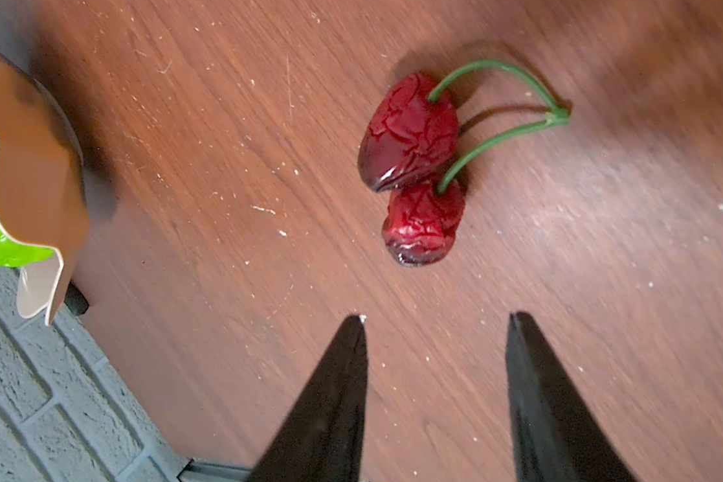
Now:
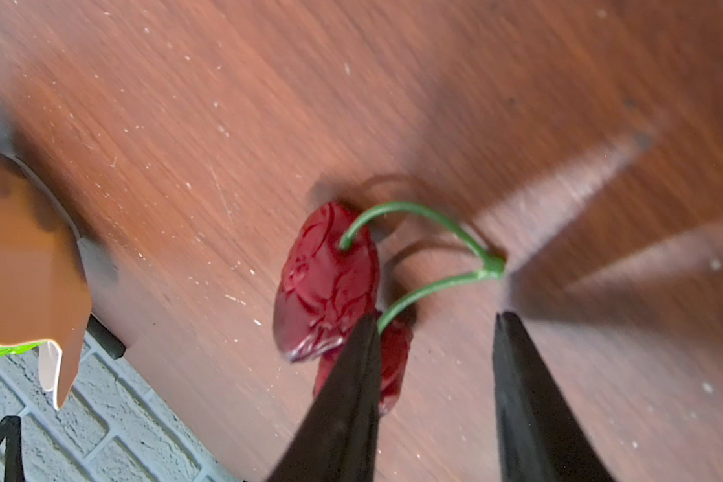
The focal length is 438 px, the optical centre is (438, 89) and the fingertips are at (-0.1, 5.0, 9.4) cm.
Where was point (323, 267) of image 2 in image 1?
[415, 111]
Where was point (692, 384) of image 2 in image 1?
[710, 206]
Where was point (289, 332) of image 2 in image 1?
[380, 162]
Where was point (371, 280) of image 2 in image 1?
[453, 129]
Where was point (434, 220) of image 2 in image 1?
[515, 78]
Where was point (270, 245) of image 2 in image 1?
[328, 136]
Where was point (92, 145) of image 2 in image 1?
[146, 51]
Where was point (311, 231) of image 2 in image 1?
[399, 91]
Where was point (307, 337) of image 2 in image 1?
[397, 163]
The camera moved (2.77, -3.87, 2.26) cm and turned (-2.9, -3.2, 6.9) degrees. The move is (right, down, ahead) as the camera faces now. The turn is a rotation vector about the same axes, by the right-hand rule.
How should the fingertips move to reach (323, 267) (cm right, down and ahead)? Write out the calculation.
Same point in image 1: (415, 111)
Lens distortion: small
With the camera's turn undone = (415, 111) rotated by (2.9, 3.2, -6.9) degrees = (441, 90)
Parallax in y = 90 - 267 = -177 px
Pixels from centre = 90 - 89 = 1 px
Depth = (focal length * move down - pixels from centre * move ahead) / parallax = (438 * (-3.87) - 1 * 2.26) / (-177) = (-1695.06 - 2.26) / (-177) = -1697.32 / (-177) = 9.6 cm
Right of the camera ~ -2.5 cm
Down from the camera ~ 3.6 cm
Offset = (right, down, depth) - fingertips = (-2.5, 3.6, 9.6) - (-0.1, 5.0, 9.4) = (-2.4, -1.4, 0.2) cm
Would closing now pinch that exact spot? maybe
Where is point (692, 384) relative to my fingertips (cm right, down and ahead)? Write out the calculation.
Same point in image 1: (710, 206)
Lens distortion: small
With the camera's turn undone = (710, 206) rotated by (2.9, 3.2, -6.9) degrees = (753, 151)
Parallax in y = 151 - 384 = -233 px
Pixels from centre = 151 - 89 = 62 px
Depth = (focal length * move down - pixels from centre * move ahead) / parallax = (438 * (-3.87) - 62 * 2.26) / (-233) = (-1695.06 - 140.12) / (-233) = -1835.18 / (-233) = 7.9 cm
Right of the camera ~ 4.6 cm
Down from the camera ~ 5.0 cm
Offset = (right, down, depth) - fingertips = (4.6, 5.0, 7.9) - (-0.1, 5.0, 9.4) = (4.7, 0.0, -1.5) cm
Would closing now pinch that exact spot? maybe
